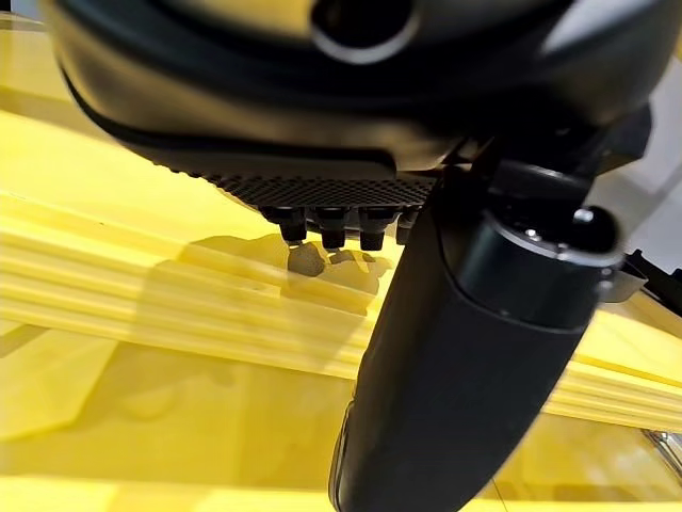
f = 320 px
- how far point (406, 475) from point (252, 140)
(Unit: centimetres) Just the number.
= 8.6
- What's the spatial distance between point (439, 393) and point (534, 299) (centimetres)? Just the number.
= 3.0
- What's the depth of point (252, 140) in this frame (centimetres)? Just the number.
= 6.1
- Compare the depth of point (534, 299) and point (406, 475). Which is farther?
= point (406, 475)
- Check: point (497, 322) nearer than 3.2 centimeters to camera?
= Nope.
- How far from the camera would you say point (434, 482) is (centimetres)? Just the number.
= 8.2
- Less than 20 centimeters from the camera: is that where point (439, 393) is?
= Yep.
